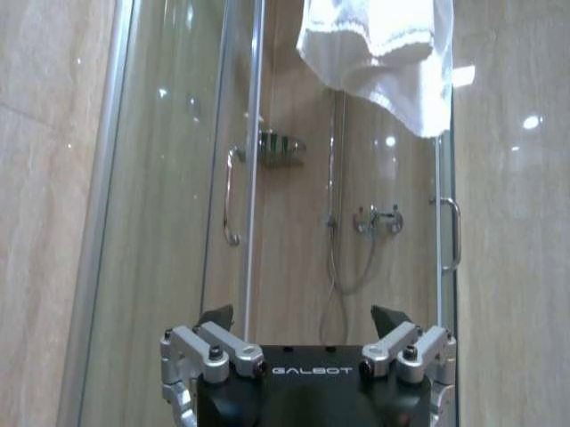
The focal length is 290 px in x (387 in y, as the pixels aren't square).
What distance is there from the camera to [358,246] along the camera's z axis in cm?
124.9

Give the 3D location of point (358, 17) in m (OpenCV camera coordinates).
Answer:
(0.124, -0.267, 0.505)

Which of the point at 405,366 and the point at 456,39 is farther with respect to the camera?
the point at 456,39

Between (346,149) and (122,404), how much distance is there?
109.8 cm

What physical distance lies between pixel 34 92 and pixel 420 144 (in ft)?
3.94

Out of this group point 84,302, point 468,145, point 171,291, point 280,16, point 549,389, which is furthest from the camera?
point 280,16

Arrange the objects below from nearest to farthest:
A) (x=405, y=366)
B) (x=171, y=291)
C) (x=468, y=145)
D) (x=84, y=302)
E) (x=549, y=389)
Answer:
(x=405, y=366), (x=171, y=291), (x=84, y=302), (x=549, y=389), (x=468, y=145)

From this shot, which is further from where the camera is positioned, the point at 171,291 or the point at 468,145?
the point at 468,145

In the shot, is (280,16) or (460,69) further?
(280,16)

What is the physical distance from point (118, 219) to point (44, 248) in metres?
0.15

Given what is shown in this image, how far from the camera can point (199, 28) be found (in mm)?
676

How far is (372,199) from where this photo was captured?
124.5cm

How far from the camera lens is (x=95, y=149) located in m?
0.74

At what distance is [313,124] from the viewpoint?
56.53 inches

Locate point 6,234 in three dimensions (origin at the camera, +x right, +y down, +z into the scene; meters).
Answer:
(-0.576, 0.023, 0.589)

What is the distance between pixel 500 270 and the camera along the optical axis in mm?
1004

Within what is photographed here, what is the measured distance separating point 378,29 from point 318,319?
3.208 feet

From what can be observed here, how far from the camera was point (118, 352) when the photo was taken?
2.076ft

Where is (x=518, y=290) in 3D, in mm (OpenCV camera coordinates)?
(782, 180, 970)

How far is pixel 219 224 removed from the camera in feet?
1.83

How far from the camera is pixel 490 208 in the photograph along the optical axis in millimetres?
1051

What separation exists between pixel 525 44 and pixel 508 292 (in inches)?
27.97

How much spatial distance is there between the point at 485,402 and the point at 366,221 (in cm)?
62.7
